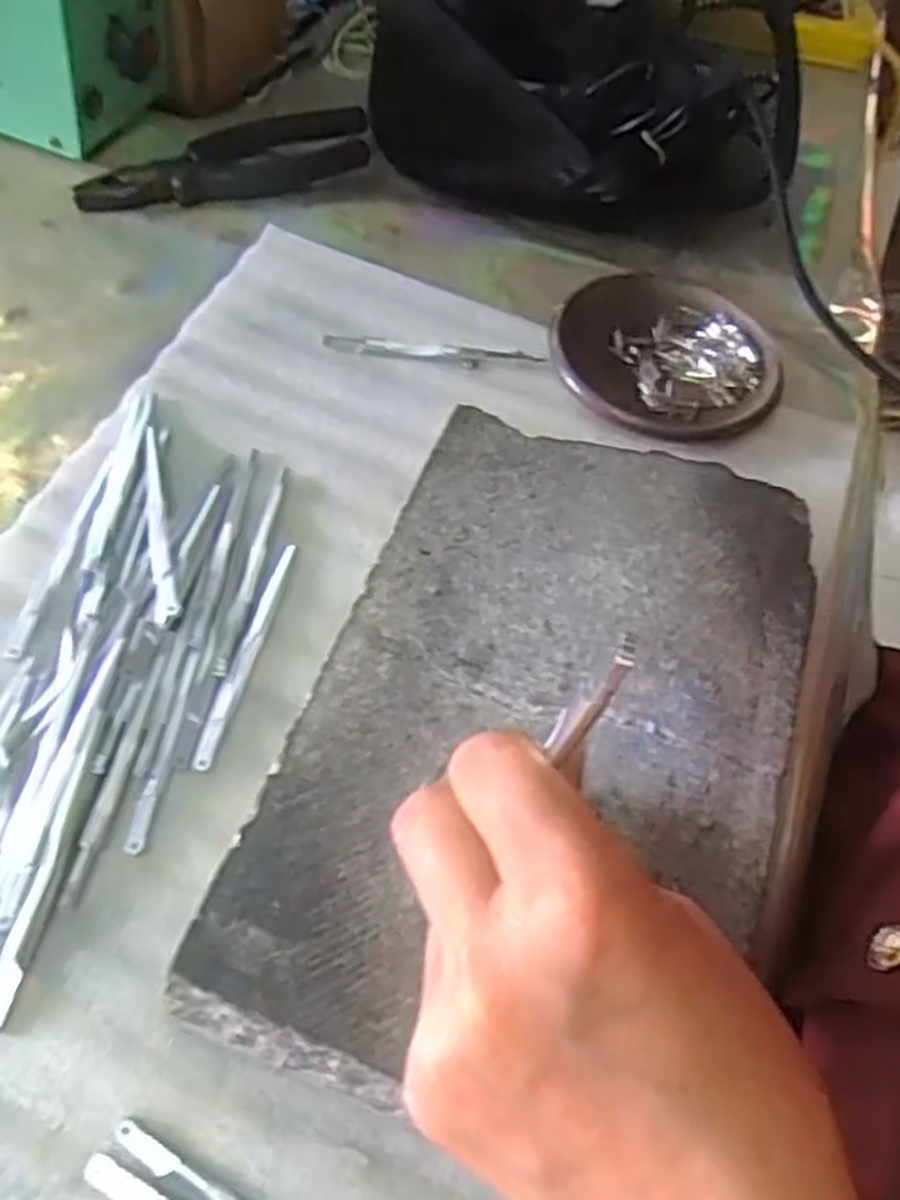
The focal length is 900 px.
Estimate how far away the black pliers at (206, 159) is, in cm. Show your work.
Edge pixels: (72, 189), (369, 144)
Physical span parallel to the image plane ≈ 16.9 cm
Span in the image = √((369 − 72)² + (189 − 144)²) = 300 px
Distance from the camera = focal length × physical span / span in the image = 900 × 16.9 / 300 = 50.7 cm
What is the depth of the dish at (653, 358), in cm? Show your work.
Edge pixels: (550, 330), (783, 388)
Physical span parallel to the image plane ≈ 12.1 cm
Span in the image = √((783 − 550)² + (388 − 330)²) = 240 px
Distance from the camera = focal length × physical span / span in the image = 900 × 12.1 / 240 = 45.4 cm
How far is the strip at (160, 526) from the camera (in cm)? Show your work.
Edge pixels: (149, 423), (169, 626)
Physical span parallel to the image plane ≈ 8.4 cm
Span in the image = √((169 − 149)² + (626 − 423)²) = 204 px
Distance from the camera = focal length × physical span / span in the image = 900 × 8.4 / 204 = 37.1 cm
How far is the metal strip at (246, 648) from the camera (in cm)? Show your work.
Edge pixels: (293, 544), (196, 771)
Physical span parallel to the image plane ≈ 9.6 cm
Span in the image = √((293 − 196)² + (771 − 544)²) = 247 px
Distance from the camera = focal length × physical span / span in the image = 900 × 9.6 / 247 = 35.0 cm
